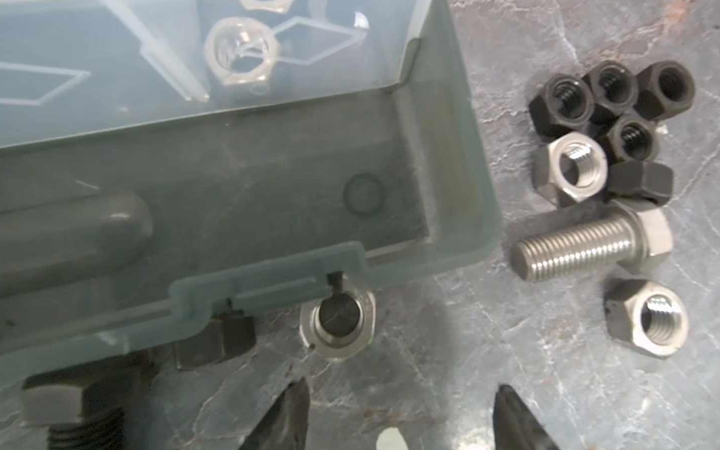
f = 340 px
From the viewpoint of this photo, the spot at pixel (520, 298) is 0.123 m away.
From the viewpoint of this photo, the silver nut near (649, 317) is 0.119 m away.
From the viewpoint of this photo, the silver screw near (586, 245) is 0.110 m away.
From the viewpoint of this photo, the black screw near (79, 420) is 0.096 m away.
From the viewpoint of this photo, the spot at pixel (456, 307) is 0.122 m away.
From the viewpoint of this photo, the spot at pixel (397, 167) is 0.126 m away.
